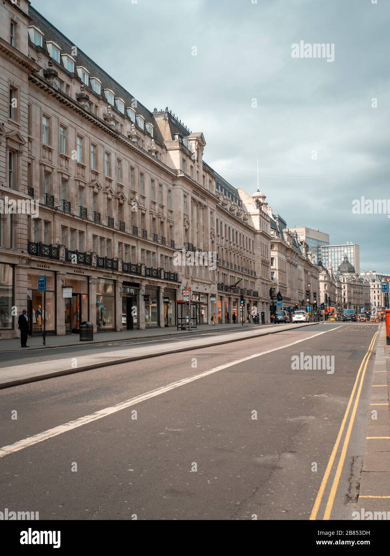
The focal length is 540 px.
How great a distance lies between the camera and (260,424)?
24.4 feet

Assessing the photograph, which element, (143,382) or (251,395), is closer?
(251,395)

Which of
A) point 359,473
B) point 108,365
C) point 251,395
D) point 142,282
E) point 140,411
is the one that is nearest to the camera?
point 359,473

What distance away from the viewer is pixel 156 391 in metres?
10.2

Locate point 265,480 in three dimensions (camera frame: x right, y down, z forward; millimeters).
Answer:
(664, 1895, 5098)

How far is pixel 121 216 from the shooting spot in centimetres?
4625

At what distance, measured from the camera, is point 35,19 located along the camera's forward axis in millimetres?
36688

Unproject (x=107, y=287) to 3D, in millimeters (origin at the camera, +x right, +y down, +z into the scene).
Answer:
(-6835, 699, 42250)

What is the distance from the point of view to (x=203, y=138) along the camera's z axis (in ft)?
227

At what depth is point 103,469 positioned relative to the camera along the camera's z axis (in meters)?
5.32

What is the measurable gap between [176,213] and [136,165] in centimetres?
1070

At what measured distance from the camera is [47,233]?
3494 cm

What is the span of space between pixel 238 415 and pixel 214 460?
7.57ft

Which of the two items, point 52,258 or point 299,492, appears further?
point 52,258

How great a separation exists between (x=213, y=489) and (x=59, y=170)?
112 feet

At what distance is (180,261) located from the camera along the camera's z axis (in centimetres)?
5884

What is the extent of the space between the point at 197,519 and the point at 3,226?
28.0 meters

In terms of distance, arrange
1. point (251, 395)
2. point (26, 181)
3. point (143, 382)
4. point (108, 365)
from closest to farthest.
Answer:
point (251, 395) → point (143, 382) → point (108, 365) → point (26, 181)

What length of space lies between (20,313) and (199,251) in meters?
37.6

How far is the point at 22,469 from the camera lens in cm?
536

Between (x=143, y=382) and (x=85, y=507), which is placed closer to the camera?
(x=85, y=507)

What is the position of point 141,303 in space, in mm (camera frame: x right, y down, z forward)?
(-4755, 2289, 48250)

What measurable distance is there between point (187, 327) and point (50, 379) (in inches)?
1581
